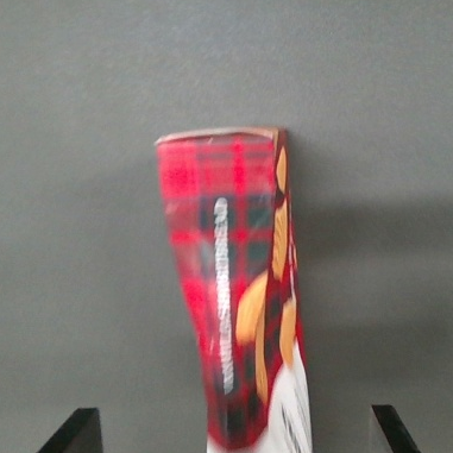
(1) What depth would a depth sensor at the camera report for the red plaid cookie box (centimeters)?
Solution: 15.2
